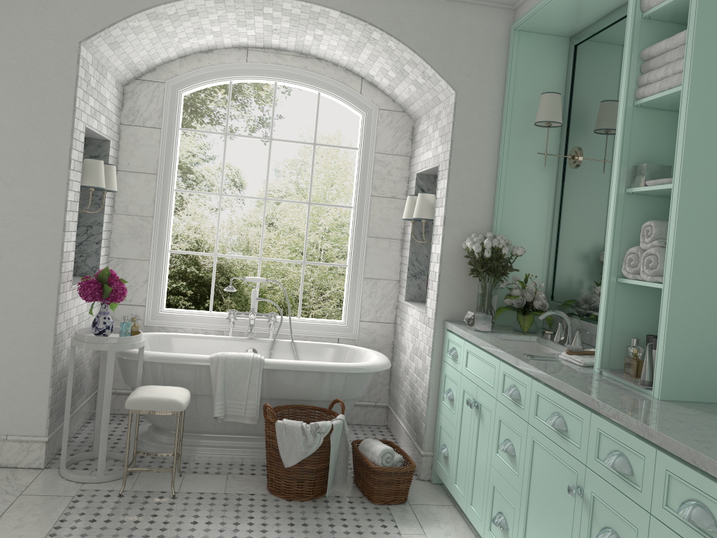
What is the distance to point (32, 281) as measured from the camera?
3.96 meters

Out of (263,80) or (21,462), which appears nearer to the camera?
(21,462)

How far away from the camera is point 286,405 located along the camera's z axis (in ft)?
13.9

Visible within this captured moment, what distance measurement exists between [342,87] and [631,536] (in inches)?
166

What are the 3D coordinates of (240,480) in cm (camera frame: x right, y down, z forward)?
(-78, 157, 410)

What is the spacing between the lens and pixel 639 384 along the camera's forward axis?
262 centimetres

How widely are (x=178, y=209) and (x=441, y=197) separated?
6.75 metres

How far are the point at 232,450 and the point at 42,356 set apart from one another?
4.68ft

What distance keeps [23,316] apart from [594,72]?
400 centimetres

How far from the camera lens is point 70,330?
14.0 ft

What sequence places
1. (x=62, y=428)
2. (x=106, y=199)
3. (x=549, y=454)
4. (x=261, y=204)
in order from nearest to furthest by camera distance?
(x=549, y=454) → (x=62, y=428) → (x=106, y=199) → (x=261, y=204)

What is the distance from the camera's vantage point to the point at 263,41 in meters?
5.16

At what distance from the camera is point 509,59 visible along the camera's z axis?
4.36m

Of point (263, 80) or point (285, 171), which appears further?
point (285, 171)

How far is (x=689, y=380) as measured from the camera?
246 centimetres

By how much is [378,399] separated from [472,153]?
7.97 ft

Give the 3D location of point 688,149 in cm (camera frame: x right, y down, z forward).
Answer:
(130, -37, 243)

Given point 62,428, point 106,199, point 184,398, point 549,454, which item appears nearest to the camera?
point 549,454

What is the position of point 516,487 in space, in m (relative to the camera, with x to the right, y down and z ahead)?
(0.76, 1.18, 3.00)

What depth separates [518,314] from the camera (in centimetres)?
401

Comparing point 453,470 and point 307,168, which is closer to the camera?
point 453,470

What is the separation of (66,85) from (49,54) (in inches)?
8.5

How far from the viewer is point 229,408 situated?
4225 millimetres
